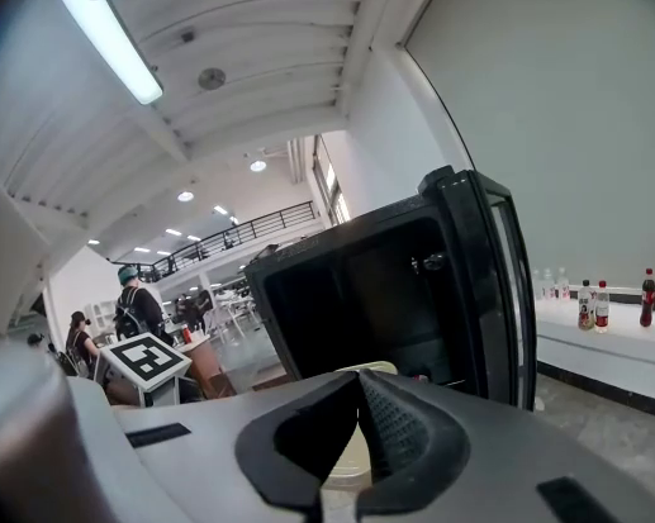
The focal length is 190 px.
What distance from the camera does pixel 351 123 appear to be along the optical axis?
2355 mm

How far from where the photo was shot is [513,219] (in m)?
0.404

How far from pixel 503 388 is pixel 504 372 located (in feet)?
0.118

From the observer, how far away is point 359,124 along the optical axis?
2176 mm

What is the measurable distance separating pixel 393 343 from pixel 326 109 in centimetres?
310.9

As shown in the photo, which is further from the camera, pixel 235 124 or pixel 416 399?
pixel 235 124

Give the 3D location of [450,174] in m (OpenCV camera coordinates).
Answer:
(0.163, -0.124, 0.221)

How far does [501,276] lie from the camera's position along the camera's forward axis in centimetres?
19.1

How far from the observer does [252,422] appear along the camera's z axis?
53 mm

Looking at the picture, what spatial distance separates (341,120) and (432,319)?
2.960 m

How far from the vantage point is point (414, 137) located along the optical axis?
1.375 metres

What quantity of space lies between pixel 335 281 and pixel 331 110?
2866 mm

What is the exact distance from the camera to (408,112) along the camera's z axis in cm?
132.5

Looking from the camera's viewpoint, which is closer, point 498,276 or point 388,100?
point 498,276

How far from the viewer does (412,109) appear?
1.269 meters

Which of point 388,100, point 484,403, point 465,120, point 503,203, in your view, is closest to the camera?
point 484,403

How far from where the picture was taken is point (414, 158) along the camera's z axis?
1472 mm

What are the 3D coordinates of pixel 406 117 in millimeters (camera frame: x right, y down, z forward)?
(630, -1270, 1381)

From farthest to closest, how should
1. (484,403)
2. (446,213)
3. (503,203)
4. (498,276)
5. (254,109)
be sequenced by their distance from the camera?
(254,109), (503,203), (446,213), (498,276), (484,403)

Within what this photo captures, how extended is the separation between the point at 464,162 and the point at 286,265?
1.527m

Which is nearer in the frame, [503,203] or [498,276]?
[498,276]

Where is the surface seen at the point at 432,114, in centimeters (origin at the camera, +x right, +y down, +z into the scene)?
(76.7, -117.1, 117.4)

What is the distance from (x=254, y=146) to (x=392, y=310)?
2790mm
